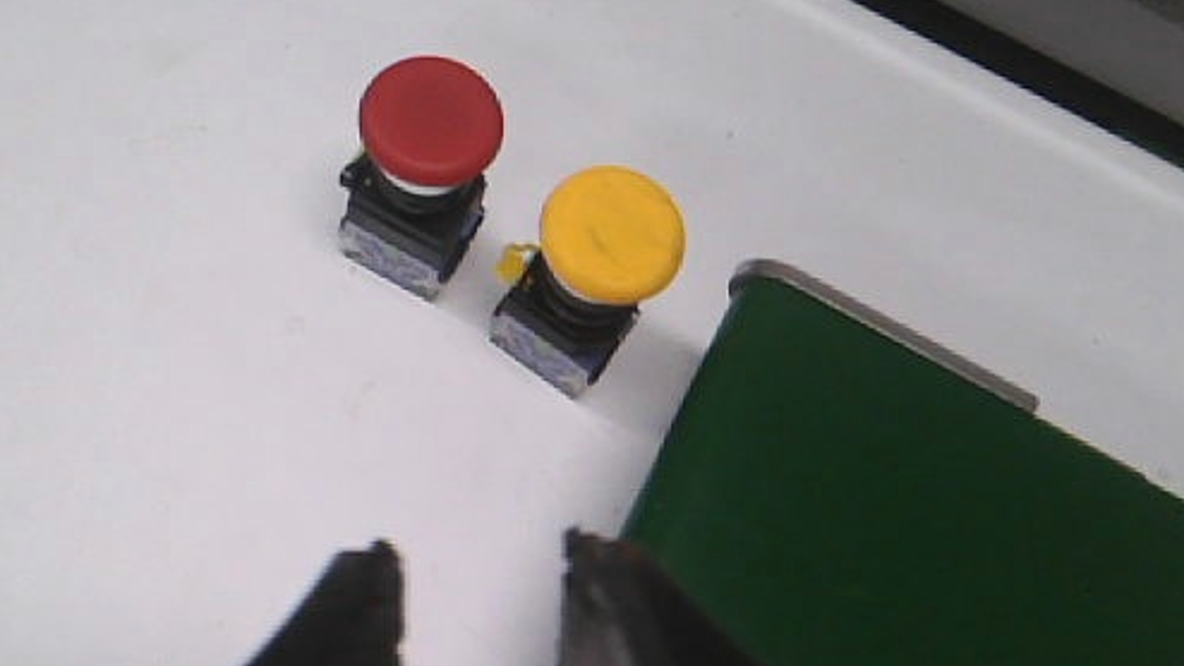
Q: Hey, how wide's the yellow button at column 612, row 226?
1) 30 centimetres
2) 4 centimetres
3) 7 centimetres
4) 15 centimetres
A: 2)
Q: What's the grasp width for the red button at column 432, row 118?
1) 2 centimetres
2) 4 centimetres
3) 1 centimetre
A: 2)
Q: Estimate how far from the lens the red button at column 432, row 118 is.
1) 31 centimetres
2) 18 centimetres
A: 1)
